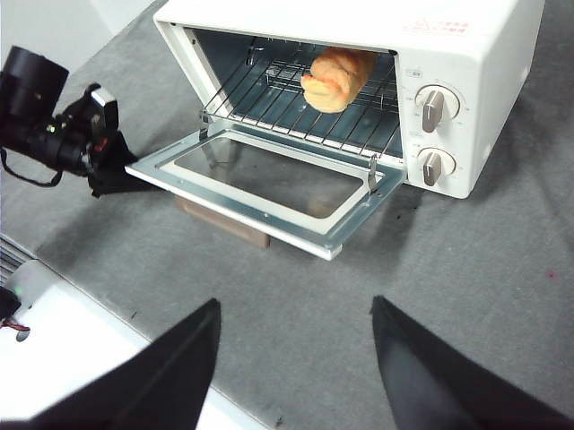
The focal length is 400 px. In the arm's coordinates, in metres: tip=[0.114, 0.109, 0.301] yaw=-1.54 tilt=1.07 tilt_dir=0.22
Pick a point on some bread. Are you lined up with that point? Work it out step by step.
Bread: pixel (336, 77)
Going straight down, the gripper lands: below the image
Gap right in the image ≈ 0.000 m
Gap up in the image ≈ 0.311 m
Image right, in the arm's axes = (cos(yaw), sin(yaw)) = (cos(-1.54), sin(-1.54)) = (0.031, -1.000)
Image up, in the arm's axes = (-sin(yaw), cos(yaw)) = (1.000, 0.031)
Move = gap right · image right + gap up · image up = 0.000 · (0.031, -1.000) + 0.311 · (1.000, 0.031) = (0.311, 0.010) m
Target = tip + move = (0.114, 0.109) + (0.311, 0.010) = (0.425, 0.119) m
Distance to move = √(0.311² + 0.010²) = 0.311 m
Lined up (within 0.02 m)? 0.311 ≥ 0.02, so no
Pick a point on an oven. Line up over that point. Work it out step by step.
Oven: pixel (485, 55)
Going straight down, the gripper lands: below the image
Gap right in the image ≈ 0.114 m
Gap up in the image ≈ 0.217 m
Image right, in the arm's axes = (cos(yaw), sin(yaw)) = (cos(-1.54), sin(-1.54)) = (0.031, -1.000)
Image up, in the arm's axes = (-sin(yaw), cos(yaw)) = (1.000, 0.031)
Move = gap right · image right + gap up · image up = 0.114 · (0.031, -1.000) + 0.217 · (1.000, 0.031) = (0.221, -0.107) m
Target = tip + move = (0.114, 0.109) + (0.221, -0.107) = (0.335, 0.002) m
Distance to move = √(0.221² + (-0.107)²) = 0.246 m
Already lined up (within 0.02 m)? 0.246 ≥ 0.02, so no
